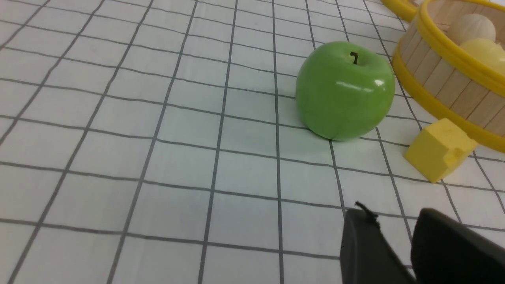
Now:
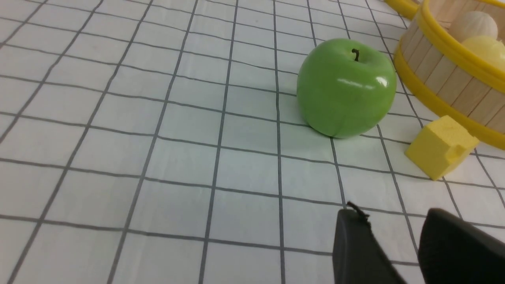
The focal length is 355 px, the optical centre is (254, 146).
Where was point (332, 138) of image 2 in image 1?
[331, 140]
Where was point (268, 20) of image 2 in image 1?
[267, 22]
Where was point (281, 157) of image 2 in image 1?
[280, 159]
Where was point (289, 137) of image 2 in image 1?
[288, 139]
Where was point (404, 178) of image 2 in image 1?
[402, 180]
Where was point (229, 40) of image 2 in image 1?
[228, 43]
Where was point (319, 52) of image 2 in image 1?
[318, 55]
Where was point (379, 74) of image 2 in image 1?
[378, 77]
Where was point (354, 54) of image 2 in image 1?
[353, 57]
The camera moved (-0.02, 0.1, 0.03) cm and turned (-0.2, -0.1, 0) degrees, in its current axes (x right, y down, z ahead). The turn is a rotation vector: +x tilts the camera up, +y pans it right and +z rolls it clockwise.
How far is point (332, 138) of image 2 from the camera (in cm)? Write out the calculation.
Same point in image 1: (331, 140)
Lens distortion: small
Corrected for the turn = (331, 140) rotated by (0.2, 0.1, 0) degrees = (332, 139)
Parallax in y = 139 - 138 = 1 px, too small to triangulate
Depth: about 30.8 cm
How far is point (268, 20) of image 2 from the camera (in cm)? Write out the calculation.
Same point in image 1: (267, 22)
Lens distortion: small
Corrected for the turn = (267, 22) rotated by (0.2, 0.1, 0) degrees = (268, 21)
Parallax in y = 21 - 20 = 1 px, too small to triangulate
Depth: about 43.2 cm
